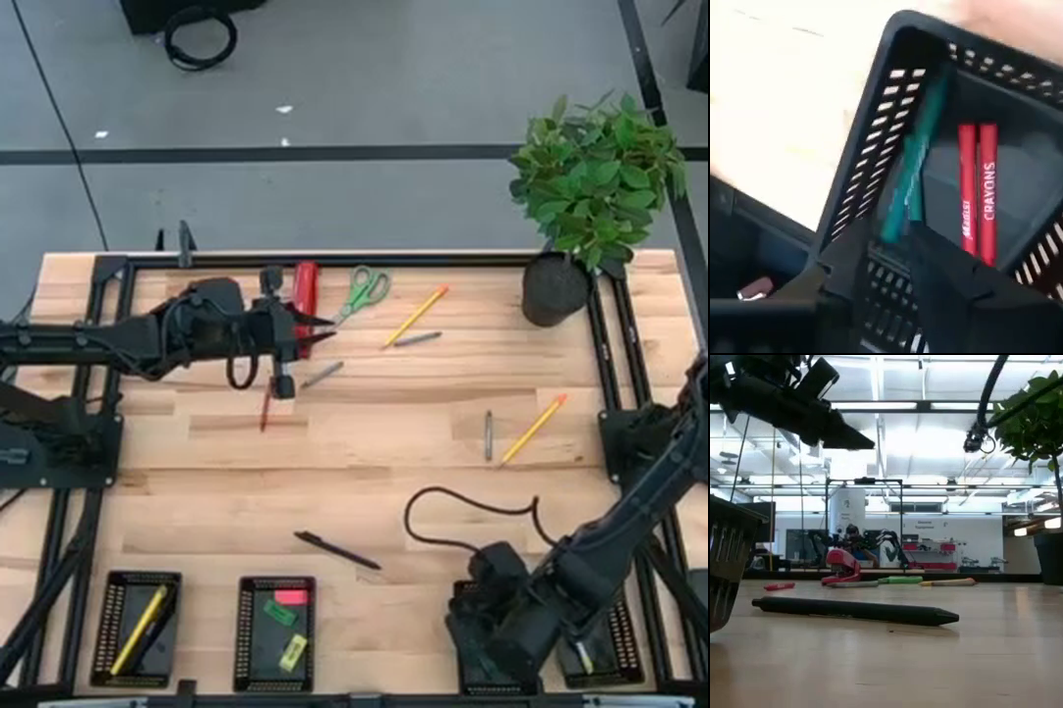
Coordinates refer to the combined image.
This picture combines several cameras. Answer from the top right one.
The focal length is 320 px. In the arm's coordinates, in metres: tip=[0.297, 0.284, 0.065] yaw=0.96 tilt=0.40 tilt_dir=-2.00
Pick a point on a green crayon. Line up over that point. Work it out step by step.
Green crayon: pixel (911, 176)
Going straight down, the gripper lands at: (933, 160)
Error right in the image ~ -0.010 m
Error up in the image ~ -0.009 m
Image right, in the arm's axes = (cos(yaw), sin(yaw)) = (cos(0.96), sin(0.96)) = (0.574, 0.819)
Image up, in the arm's axes = (-sin(yaw), cos(yaw)) = (-0.819, 0.574)
Move = error right * image right + error up * image up = -0.010 * (0.574, 0.819) + (-0.009) * (-0.819, 0.574) = (0.002, -0.013) m
Target = tip + move = (0.297, 0.284) + (0.002, -0.013) = (0.299, 0.271) m
Distance to move = sqrt(0.002**2 + (-0.013)**2) = 0.013 m
Already lined up (within 0.02 m)? 0.013 < 0.02, so yes
